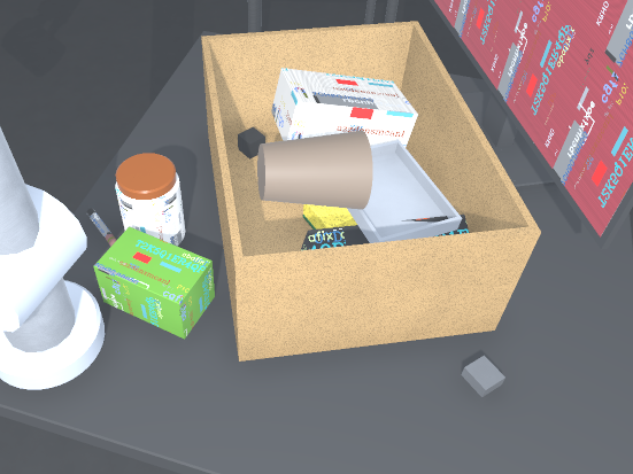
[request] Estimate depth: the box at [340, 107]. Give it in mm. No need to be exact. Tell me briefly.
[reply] I'd say 793 millimetres.
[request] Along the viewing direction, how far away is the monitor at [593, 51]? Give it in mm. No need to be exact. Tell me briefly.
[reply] Depth: 732 millimetres.
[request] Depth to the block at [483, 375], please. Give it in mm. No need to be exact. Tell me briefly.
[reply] Estimated at 721 millimetres.
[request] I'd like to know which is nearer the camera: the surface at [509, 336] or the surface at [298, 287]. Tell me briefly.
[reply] Going with the surface at [298, 287].
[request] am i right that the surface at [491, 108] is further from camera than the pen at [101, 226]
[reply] yes
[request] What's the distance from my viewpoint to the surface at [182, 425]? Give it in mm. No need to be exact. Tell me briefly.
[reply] It's roughly 672 millimetres from the lens.
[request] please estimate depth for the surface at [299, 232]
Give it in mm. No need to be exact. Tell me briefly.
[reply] It's 860 millimetres away.
